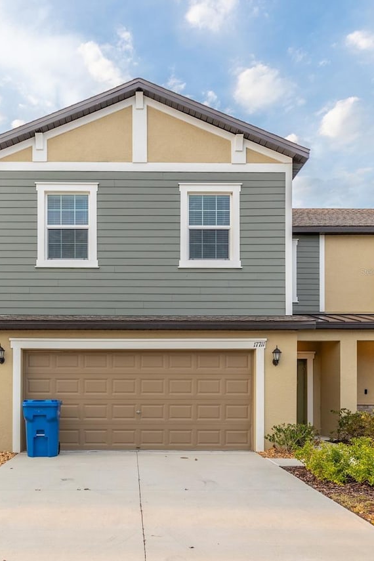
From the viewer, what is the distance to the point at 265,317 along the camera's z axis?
10309 mm

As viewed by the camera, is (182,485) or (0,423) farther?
(0,423)

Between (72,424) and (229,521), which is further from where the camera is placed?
(72,424)

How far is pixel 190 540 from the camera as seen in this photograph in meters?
5.32

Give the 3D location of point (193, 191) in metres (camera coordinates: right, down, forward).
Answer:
(0.15, -1.87, 10.38)

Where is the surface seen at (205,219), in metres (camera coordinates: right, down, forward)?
(0.38, -1.29, 10.43)

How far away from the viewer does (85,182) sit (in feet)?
33.9

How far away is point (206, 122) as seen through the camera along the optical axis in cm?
1041

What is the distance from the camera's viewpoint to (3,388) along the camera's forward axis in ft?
32.4

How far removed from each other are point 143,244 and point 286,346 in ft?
11.9

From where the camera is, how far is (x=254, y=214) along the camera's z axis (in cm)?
1043

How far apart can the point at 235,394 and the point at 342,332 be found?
3.05 m

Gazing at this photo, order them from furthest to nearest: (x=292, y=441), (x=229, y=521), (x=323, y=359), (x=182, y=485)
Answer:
(x=323, y=359) > (x=292, y=441) > (x=182, y=485) > (x=229, y=521)

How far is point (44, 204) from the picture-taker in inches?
405

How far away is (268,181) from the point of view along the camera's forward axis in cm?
1044

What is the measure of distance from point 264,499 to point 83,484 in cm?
268

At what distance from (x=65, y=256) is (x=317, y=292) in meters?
6.75

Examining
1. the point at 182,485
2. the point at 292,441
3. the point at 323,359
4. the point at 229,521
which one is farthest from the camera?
the point at 323,359

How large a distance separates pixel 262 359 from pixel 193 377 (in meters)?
1.46

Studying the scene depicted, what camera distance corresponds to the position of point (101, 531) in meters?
5.52

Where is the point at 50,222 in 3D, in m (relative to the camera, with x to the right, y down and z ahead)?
(-2.86, -1.22, 10.33)

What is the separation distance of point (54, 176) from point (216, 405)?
19.2 feet

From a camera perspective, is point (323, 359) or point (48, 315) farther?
point (323, 359)
